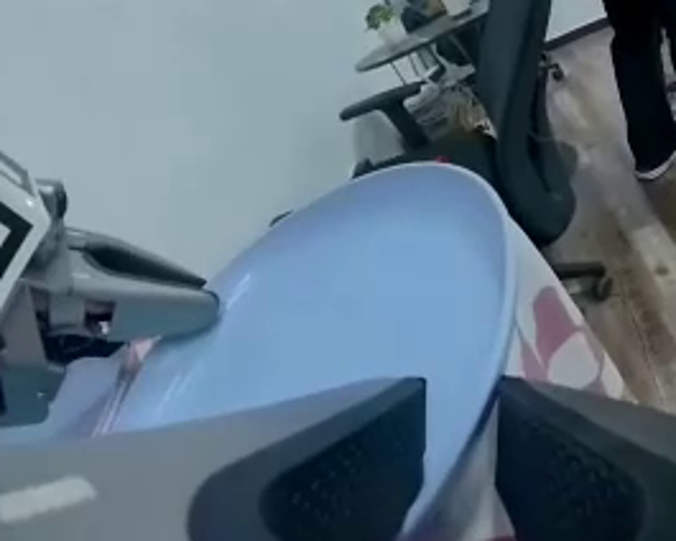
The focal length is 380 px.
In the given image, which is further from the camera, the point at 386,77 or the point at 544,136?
the point at 386,77

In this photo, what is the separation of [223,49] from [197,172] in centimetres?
38.3

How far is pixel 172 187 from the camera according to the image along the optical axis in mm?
759

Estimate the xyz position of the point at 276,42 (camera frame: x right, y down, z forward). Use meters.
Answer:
(-0.236, -0.718, 1.142)

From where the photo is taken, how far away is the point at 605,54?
5.413 feet

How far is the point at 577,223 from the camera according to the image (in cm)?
103.6

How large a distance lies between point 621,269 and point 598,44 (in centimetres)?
198.3

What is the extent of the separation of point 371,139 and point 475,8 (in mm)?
712

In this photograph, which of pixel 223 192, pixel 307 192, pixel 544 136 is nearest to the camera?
pixel 544 136

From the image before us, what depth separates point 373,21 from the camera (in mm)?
1079

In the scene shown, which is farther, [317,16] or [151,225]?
[317,16]

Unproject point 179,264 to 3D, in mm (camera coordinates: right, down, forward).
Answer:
(-294, -6, 739)

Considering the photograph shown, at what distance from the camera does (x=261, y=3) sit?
1114 mm

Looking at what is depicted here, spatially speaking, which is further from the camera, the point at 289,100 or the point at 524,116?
the point at 289,100

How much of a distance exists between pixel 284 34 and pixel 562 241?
3.780 feet

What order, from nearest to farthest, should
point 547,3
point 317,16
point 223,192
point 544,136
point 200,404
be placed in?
point 200,404
point 547,3
point 544,136
point 223,192
point 317,16

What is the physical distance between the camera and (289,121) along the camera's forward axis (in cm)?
111.0

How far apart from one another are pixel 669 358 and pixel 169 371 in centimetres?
88.5

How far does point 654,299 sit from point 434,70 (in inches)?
65.63

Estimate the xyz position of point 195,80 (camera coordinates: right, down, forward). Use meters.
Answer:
(-0.354, -0.421, 0.849)

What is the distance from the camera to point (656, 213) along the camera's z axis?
0.85 meters

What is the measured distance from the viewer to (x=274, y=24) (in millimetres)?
1150

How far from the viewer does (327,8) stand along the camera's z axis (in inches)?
58.85
